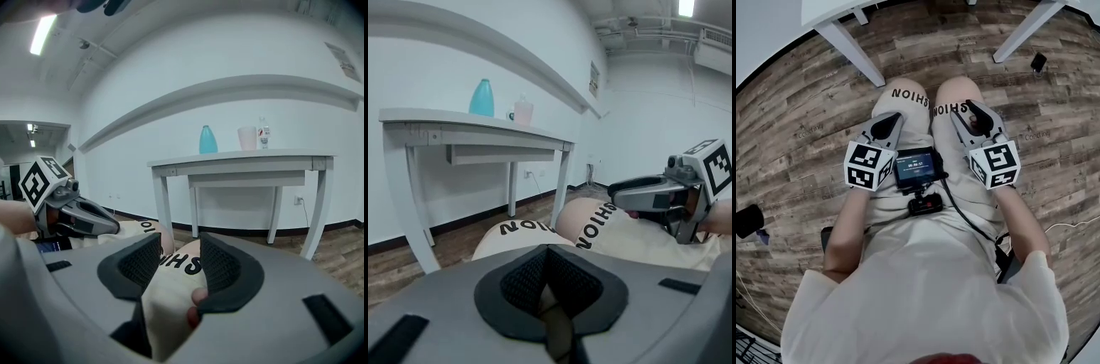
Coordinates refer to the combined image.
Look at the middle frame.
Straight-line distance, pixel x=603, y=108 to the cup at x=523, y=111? 2.550 metres
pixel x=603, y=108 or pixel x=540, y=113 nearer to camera Pixel x=540, y=113
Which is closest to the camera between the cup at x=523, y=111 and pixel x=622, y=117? The cup at x=523, y=111
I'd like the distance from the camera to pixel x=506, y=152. 0.448 metres
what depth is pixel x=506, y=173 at 1.127 metres
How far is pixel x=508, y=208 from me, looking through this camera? 1.264 metres
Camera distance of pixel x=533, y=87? 1.081 metres
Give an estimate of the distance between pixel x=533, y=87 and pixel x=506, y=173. 0.886 metres
